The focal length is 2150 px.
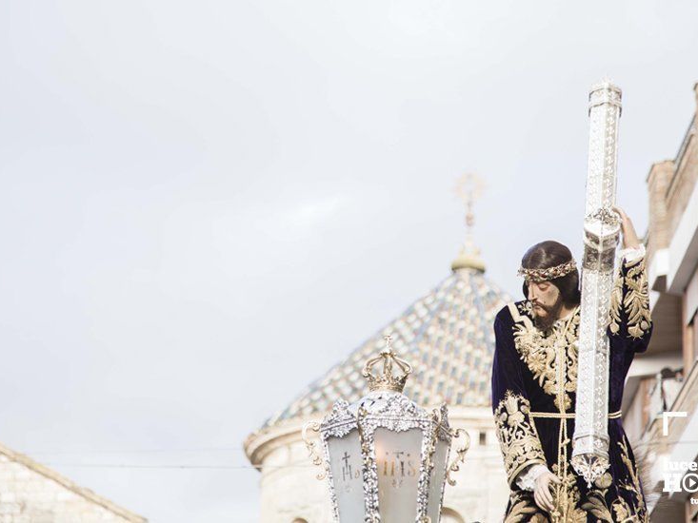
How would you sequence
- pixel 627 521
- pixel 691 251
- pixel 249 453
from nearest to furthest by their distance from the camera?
1. pixel 627 521
2. pixel 691 251
3. pixel 249 453

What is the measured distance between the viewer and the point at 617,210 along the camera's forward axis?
8.08 metres

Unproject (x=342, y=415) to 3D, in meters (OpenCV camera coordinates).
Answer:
(-0.03, 0.73, 10.16)

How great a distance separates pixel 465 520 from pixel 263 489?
4.77 m

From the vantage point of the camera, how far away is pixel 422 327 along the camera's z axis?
4245 centimetres

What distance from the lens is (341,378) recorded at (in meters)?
41.8

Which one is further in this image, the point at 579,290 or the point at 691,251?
the point at 691,251

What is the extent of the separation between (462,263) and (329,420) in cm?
3455

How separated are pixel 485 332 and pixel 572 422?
33143mm

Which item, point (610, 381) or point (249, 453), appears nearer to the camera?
point (610, 381)

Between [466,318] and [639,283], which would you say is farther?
[466,318]

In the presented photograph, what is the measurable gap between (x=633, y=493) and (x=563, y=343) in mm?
672

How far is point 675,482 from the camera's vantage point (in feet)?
88.0

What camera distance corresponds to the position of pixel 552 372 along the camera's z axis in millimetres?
8442

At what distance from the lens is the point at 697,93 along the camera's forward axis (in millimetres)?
26931

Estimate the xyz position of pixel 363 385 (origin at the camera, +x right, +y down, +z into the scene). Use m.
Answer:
(0.27, 2.33, 40.35)

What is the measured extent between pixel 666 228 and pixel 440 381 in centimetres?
1009

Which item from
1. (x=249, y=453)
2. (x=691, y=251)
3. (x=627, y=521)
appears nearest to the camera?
(x=627, y=521)

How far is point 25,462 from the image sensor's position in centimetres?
3697

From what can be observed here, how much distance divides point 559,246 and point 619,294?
0.31 meters

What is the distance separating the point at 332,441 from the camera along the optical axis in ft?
33.4

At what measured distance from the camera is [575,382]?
27.5 feet

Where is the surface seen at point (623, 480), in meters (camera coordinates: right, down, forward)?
(1.05, 0.84, 8.21)
